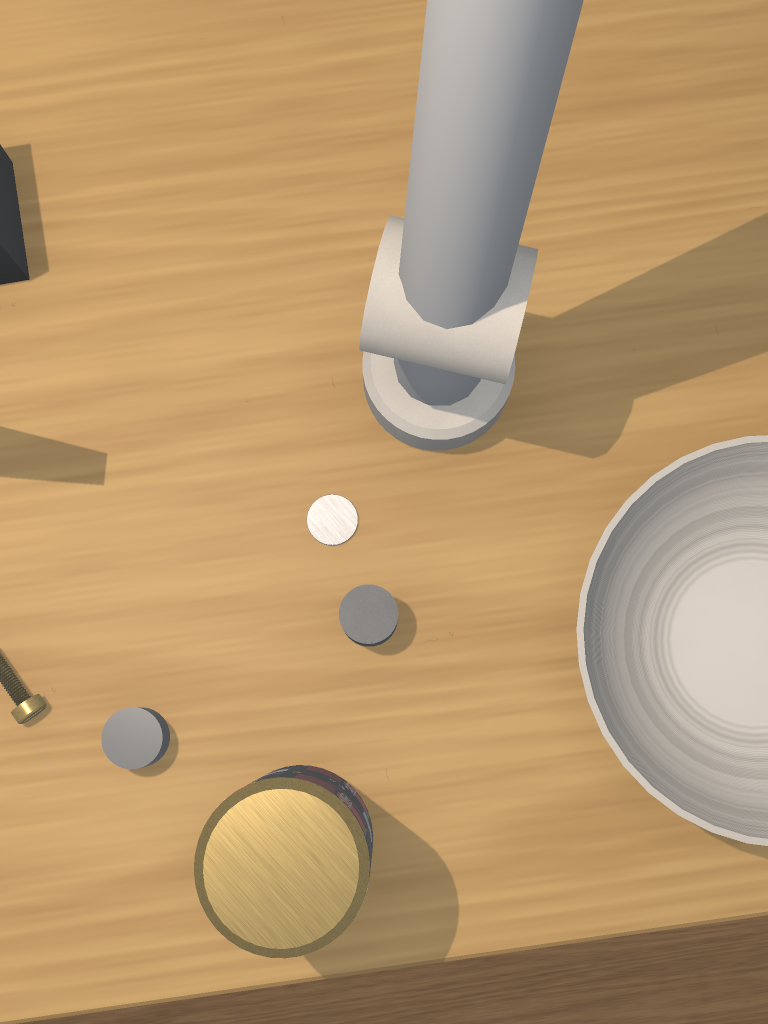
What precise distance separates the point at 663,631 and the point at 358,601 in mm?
144

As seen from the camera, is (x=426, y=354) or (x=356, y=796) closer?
(x=426, y=354)

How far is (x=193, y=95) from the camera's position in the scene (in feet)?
2.240

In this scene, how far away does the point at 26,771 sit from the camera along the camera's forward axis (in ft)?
2.088

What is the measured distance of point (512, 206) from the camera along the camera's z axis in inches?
17.13

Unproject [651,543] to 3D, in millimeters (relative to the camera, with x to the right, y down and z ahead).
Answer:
(122, 14, 630)

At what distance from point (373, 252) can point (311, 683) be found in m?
0.211

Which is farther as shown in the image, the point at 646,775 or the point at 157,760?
the point at 157,760

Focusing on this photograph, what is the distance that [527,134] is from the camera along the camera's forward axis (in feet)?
1.301

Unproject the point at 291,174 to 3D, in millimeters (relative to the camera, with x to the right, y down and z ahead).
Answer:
(-45, -166, 677)

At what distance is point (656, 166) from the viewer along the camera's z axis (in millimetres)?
677

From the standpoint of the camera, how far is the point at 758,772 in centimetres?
62.2

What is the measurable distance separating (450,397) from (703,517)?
0.132m

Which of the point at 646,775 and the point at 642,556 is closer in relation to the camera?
the point at 646,775

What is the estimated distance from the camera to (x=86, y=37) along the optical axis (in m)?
0.687

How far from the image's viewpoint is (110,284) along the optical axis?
669 mm

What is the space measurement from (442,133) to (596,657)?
28.1cm
